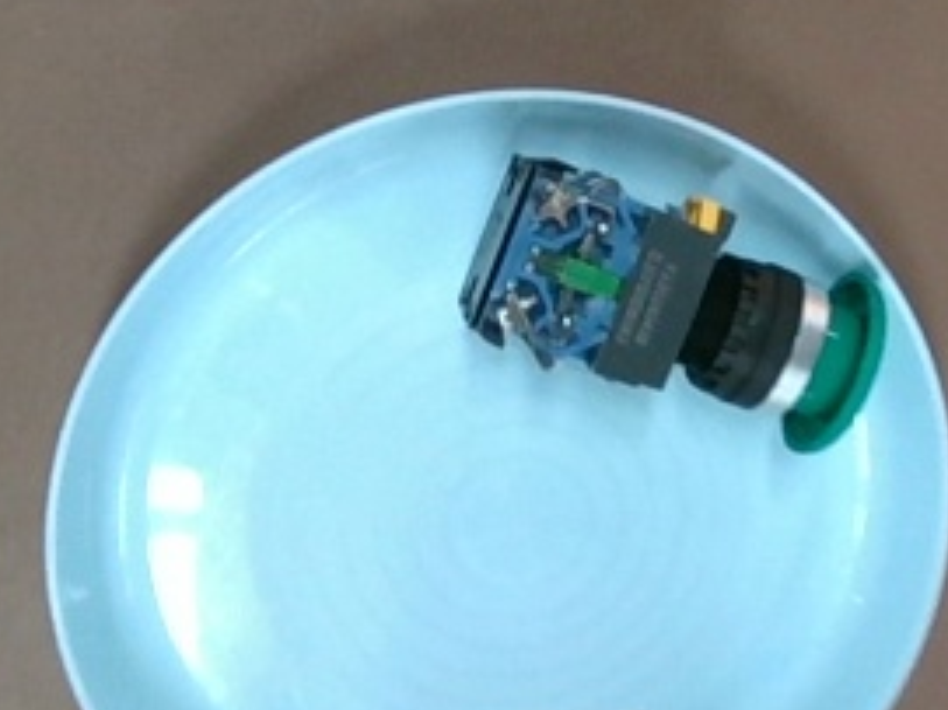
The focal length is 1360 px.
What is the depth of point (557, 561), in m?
0.294
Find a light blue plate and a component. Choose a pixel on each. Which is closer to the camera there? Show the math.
Light blue plate: pixel (341, 526), depth ≈ 28.1 cm
Component: pixel (610, 281), depth ≈ 25.0 cm
Compare the depths: 25.0 < 28.1
Closer to the camera: component
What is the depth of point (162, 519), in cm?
27.1
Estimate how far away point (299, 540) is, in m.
0.280
